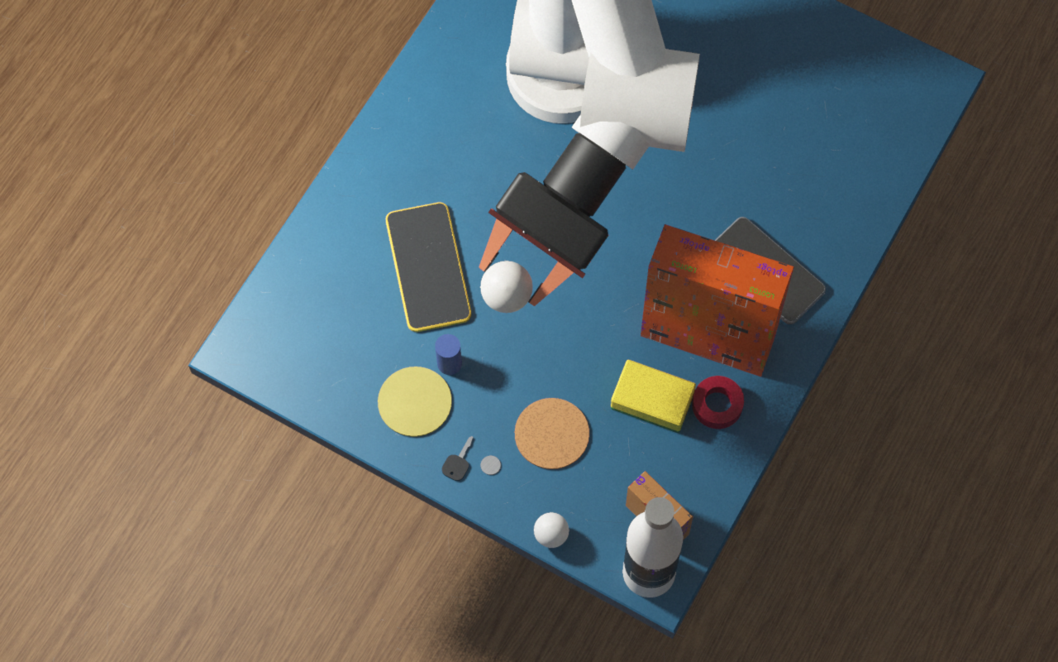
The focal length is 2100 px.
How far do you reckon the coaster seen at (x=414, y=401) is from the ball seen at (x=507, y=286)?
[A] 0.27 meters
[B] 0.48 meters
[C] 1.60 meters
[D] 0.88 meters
A
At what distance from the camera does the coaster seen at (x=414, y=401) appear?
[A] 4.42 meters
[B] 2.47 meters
B
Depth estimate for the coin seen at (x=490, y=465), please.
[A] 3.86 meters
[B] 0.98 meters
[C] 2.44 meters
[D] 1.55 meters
C
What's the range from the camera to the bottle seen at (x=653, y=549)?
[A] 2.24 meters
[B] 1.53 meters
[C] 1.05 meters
A
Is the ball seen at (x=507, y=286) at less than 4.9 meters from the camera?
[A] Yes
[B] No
A
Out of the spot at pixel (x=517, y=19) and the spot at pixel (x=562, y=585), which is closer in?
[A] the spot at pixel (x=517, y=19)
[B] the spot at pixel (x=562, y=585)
A
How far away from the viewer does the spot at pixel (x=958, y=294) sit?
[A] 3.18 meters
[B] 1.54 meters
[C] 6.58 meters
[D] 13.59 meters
A
